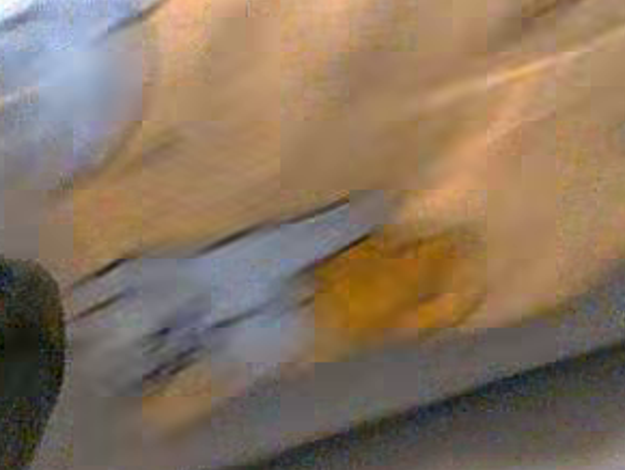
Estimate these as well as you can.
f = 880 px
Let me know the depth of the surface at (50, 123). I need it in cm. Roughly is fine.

55

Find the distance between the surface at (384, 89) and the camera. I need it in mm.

590

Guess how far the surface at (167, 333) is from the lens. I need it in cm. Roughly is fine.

65

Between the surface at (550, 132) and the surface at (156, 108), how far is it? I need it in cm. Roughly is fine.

28

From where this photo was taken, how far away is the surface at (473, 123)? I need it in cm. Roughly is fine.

62

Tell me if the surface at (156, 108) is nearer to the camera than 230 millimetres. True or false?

false

